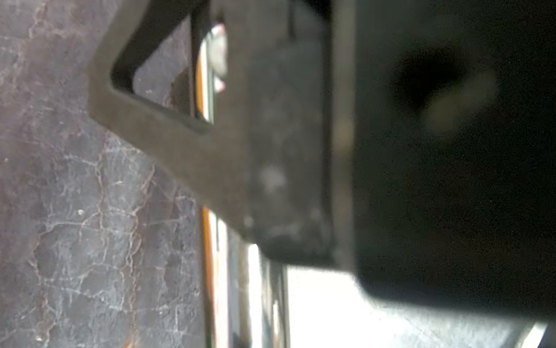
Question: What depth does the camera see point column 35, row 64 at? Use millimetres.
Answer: 136mm

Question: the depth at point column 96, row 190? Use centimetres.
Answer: 13.8cm

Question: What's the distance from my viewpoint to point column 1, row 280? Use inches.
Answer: 5.2in

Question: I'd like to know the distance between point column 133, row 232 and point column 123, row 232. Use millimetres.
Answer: 4mm

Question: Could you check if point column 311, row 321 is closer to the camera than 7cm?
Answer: no

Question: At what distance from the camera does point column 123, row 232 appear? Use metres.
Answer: 0.139m

